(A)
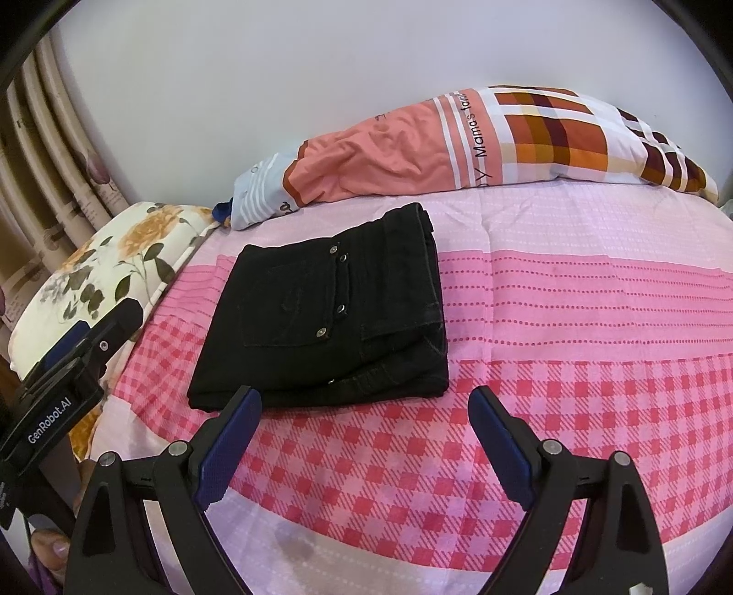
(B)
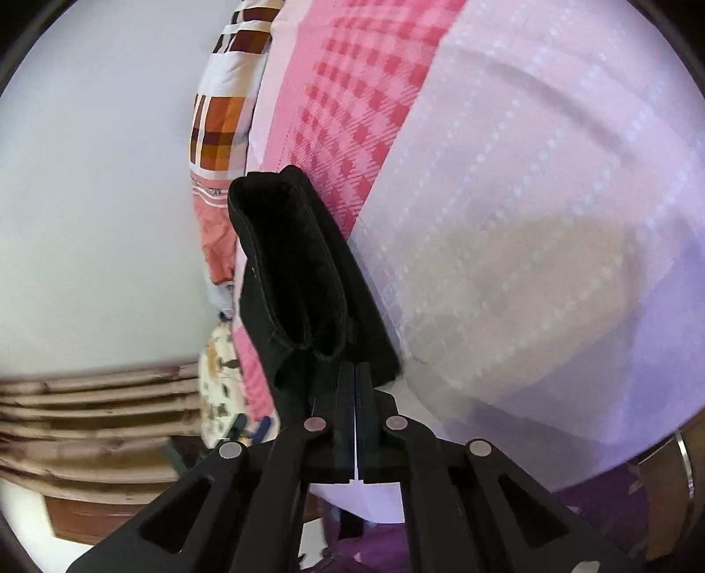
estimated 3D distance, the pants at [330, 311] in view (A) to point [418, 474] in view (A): 0.154 m
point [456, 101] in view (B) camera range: 0.089 m
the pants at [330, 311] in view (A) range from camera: 0.249 m
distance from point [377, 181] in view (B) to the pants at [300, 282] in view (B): 0.077 m
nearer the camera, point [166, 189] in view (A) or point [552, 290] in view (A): point [552, 290] in view (A)
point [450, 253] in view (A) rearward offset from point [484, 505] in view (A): 0.161 m
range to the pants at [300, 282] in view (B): 0.167 m
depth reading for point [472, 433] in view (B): 0.106 m
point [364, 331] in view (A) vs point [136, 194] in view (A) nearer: point [364, 331] in view (A)
